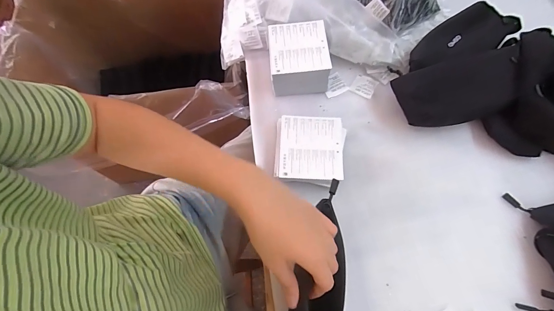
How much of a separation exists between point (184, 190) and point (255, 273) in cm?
75.4

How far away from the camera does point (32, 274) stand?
0.706ft

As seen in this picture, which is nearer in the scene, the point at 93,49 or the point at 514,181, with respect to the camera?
the point at 514,181

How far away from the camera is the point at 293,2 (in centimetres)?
49.1

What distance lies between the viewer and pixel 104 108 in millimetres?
319

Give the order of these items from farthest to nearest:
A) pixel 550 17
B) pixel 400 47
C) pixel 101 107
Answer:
pixel 550 17 → pixel 400 47 → pixel 101 107

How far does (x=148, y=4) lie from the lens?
39.60 inches

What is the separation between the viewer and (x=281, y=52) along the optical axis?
46.5 cm

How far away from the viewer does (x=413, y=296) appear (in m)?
0.383

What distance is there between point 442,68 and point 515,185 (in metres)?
0.203

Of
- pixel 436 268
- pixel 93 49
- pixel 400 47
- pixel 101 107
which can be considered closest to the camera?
pixel 101 107

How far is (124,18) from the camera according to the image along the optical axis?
3.404ft

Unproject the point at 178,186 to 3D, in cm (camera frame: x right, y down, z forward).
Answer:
(-16.4, 5.1, 49.0)

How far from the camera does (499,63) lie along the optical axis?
17.36 inches

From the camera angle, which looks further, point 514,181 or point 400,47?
point 400,47

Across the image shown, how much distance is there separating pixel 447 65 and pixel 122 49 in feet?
3.637

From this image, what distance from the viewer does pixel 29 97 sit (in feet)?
0.804

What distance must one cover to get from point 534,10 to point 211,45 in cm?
95.9

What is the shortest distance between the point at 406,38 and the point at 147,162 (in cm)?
46.0

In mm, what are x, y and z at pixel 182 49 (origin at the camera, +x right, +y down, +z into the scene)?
(-368, -415, 1155)

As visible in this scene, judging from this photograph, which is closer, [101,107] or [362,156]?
[101,107]

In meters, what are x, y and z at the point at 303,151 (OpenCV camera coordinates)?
(0.038, -0.006, 0.430)

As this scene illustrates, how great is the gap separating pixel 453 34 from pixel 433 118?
0.149 metres
